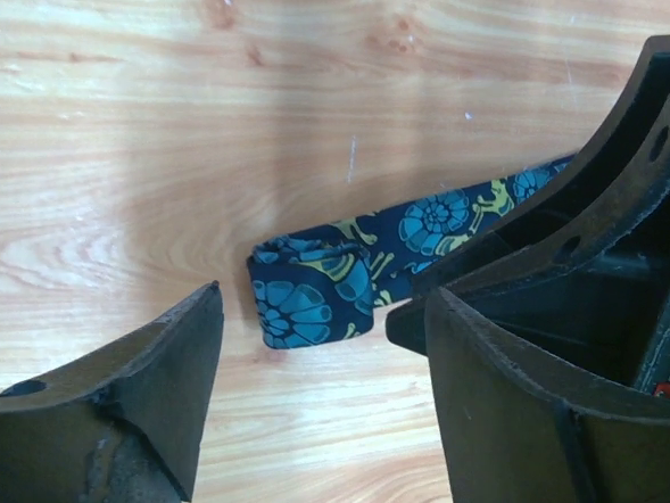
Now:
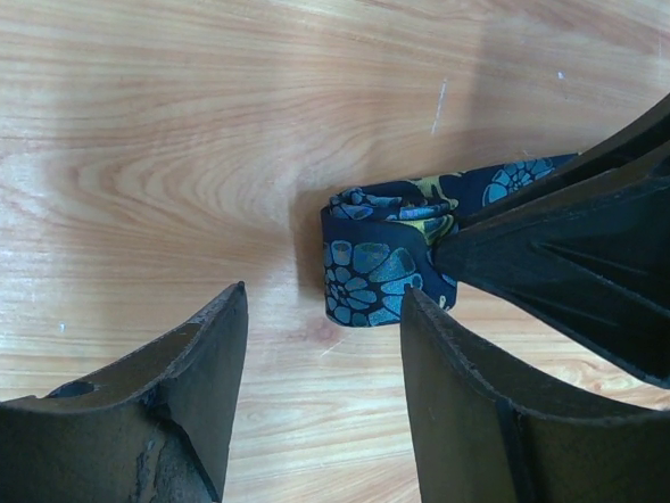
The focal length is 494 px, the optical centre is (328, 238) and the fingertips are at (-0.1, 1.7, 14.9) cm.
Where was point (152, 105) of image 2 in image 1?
[109, 193]
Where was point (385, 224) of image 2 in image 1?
[289, 266]
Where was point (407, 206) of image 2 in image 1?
[321, 247]
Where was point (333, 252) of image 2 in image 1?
[255, 290]
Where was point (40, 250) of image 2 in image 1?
[36, 309]
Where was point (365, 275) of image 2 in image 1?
[277, 307]
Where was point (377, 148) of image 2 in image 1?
[299, 201]
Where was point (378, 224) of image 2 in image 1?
[284, 267]
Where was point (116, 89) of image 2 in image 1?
[81, 186]
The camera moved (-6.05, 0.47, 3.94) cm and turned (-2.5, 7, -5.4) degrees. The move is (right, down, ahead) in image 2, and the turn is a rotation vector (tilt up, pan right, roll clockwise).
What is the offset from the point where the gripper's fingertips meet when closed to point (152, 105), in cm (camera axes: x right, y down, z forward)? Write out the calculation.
Same point in image 1: (109, 193)
Lens distortion: small
Without the rotation = (109, 193) rotated by (2.5, -7, 5.4) degrees = (37, 143)
Disparity in x = 37 - 152 = -115 px
Pixels from centre = 37 - 328 = -291 px
Depth = (focal length * move right - pixels from centre * move ahead) / disparity = (494 * (-6.05) - (-291) * 3.94) / (-115) = (-2988.7 - (-1146.54)) / (-115) = -1842.16 / (-115) = 16.0 cm
Right of the camera = (x - centre x) * depth / focal length = (152 - 328) * 16.0 / 494 = -5.7 cm
Down from the camera = (y - centre y) * depth / focal length = (105 - 238) * 16.0 / 494 = -4.3 cm
Offset = (right, down, depth) - fingertips = (-5.7, -4.3, 16.0) - (-0.1, 1.7, 14.9) = (-5.6, -6.0, 1.1) cm
Is that point where the fingertips would close? no
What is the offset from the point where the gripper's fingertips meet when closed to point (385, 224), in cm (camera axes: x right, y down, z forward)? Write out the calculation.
Same point in image 1: (289, 266)
Lens distortion: small
Without the rotation = (289, 266) rotated by (2.5, -7, 5.4) degrees = (226, 238)
Disparity in x = 226 - 385 = -159 px
Pixels from centre = 226 - 328 = -102 px
Depth = (focal length * move right - pixels from centre * move ahead) / disparity = (494 * (-6.05) - (-102) * 3.94) / (-159) = (-2988.7 - (-401.88)) / (-159) = -2586.82 / (-159) = 16.3 cm
Right of the camera = (x - centre x) * depth / focal length = (385 - 328) * 16.3 / 494 = 1.9 cm
Down from the camera = (y - centre y) * depth / focal length = (224 - 238) * 16.3 / 494 = -0.5 cm
Offset = (right, down, depth) - fingertips = (1.9, -0.5, 16.3) - (-0.1, 1.7, 14.9) = (2.0, -2.2, 1.4) cm
Is that point where the fingertips would close? no
